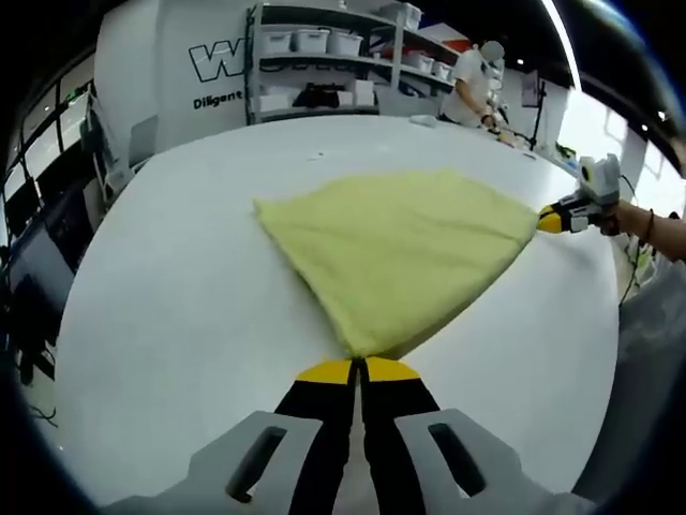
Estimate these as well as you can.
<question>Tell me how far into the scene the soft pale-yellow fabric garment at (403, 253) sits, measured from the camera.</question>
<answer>18.9 cm</answer>
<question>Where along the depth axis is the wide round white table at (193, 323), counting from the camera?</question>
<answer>13.7 cm</answer>
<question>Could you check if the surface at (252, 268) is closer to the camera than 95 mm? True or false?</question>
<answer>false</answer>
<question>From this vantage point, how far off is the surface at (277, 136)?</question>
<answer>55.6 cm</answer>
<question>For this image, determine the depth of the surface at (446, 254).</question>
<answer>19.2 cm</answer>
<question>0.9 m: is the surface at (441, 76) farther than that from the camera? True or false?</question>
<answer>true</answer>
